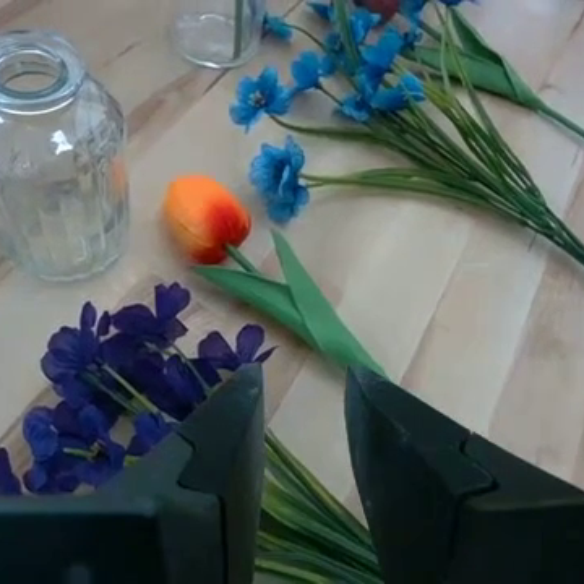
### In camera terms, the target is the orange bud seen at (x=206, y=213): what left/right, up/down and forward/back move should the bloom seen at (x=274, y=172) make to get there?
3.2 centimeters to the left, 2.4 centimeters down and 2.5 centimeters back

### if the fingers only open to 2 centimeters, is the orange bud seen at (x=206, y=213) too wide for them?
yes

